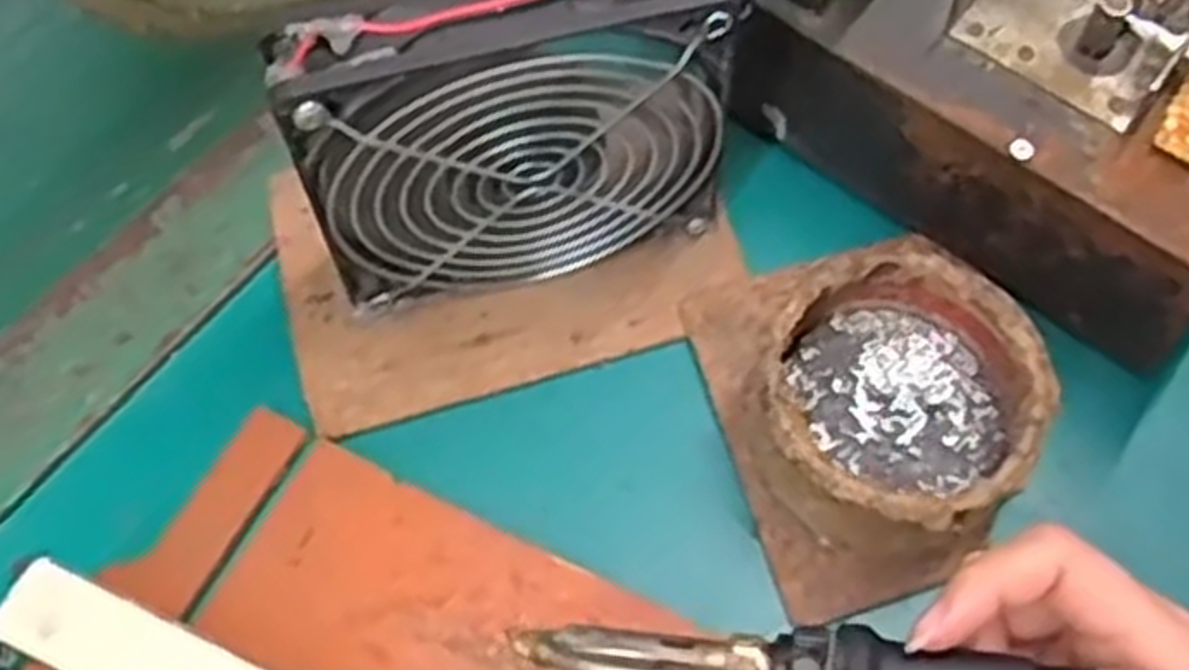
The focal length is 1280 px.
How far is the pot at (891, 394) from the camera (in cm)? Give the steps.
Endpoints: (910, 236), (910, 554)
True span: about 9.5 cm
Span in pixels = 554 - 236 = 318 px
Depth = focal length * true span / span in pixels = 1280 * 9.5 / 318 = 38.2 cm
